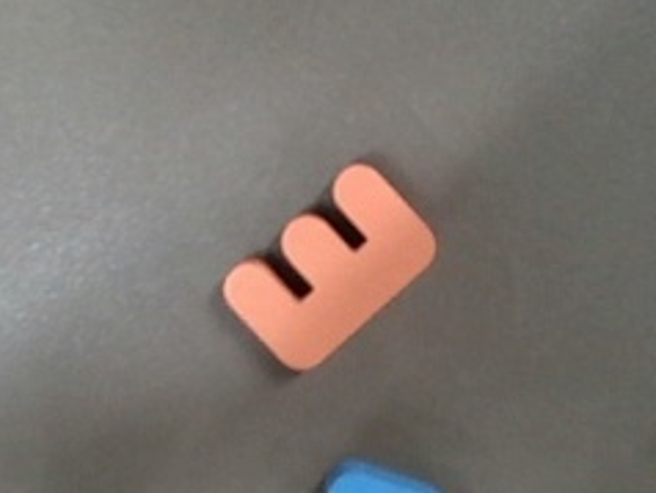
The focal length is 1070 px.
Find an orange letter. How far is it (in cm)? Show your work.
Pixel: (351, 282)
Edges: (255, 335), (405, 201)
Apparent size = sqrt((405 - 255)^2 + (335 - 201)^2) = 201 px
True size ≈ 3.2 cm
Distance from the camera = focal length * true size / apparent size = 1070 * 3.2 / 201 = 17.0 cm
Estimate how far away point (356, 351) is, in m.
0.18
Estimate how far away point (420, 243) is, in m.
0.17
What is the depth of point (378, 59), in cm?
17.5
